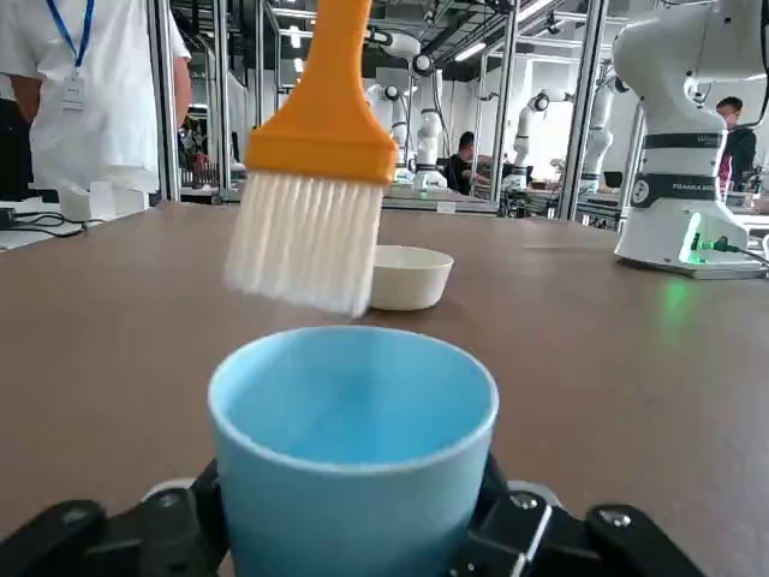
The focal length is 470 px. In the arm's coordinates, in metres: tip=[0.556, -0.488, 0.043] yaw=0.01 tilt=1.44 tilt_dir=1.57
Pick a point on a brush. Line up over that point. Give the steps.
Brush: pixel (315, 180)
Where the gripper would land: (361, 446)
Offset right in the picture ~ -0.019 m
Offset up in the picture ~ 0.021 m
Picture right, in the arm's axes = (cos(yaw), sin(yaw)) = (cos(0.01), sin(0.01)) = (1.000, 0.010)
Picture up, in the arm's axes = (-sin(yaw), cos(yaw)) = (-0.010, 1.000)
Move = offset right * picture right + offset up * picture up = -0.019 * (1.000, 0.010) + 0.021 * (-0.010, 1.000) = (-0.019, 0.021) m
Goal = tip + move = (0.556, -0.488) + (-0.019, 0.021) = (0.537, -0.467) m
Length of the move = sqrt((-0.019)**2 + 0.021**2) = 0.028 m
Lined up before moving (within 0.02 m)? 0.028 >= 0.02, so no
